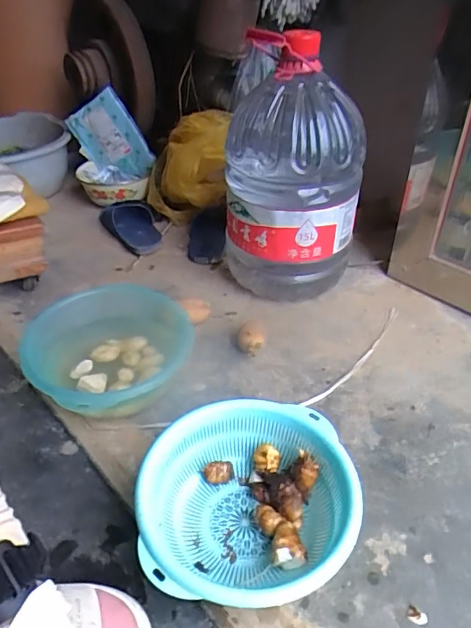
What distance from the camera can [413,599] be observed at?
0.506 meters

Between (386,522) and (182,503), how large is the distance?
24.3 cm

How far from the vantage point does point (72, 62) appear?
3.718 ft

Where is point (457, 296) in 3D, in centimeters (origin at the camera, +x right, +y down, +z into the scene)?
(40.0, -3.1, 86.9)

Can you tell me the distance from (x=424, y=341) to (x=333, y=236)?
0.237 metres

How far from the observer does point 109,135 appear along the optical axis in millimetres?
1170

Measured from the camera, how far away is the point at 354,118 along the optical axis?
31.43 inches

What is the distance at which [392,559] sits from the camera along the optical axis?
1.768ft

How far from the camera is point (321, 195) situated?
77.4 cm

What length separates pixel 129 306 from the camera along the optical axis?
773 mm

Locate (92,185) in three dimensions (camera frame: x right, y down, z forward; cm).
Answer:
(-33.1, -29.8, 111.7)

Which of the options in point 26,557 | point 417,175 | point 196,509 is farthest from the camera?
point 417,175

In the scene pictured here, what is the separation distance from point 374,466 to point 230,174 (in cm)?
53.6

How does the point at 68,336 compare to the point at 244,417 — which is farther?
the point at 68,336

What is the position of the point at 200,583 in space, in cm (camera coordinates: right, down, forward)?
(-3.2, 24.9, 44.4)

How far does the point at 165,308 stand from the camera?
2.542 feet

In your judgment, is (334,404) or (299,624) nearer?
(299,624)

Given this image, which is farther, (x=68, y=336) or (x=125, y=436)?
(x=68, y=336)

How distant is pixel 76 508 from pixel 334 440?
0.314 meters

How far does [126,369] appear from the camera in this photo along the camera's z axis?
705 millimetres

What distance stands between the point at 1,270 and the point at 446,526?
0.770 metres

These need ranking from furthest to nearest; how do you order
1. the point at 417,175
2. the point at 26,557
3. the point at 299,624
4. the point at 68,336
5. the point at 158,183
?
1. the point at 158,183
2. the point at 417,175
3. the point at 68,336
4. the point at 299,624
5. the point at 26,557

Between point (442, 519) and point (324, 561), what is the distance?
7.85 inches
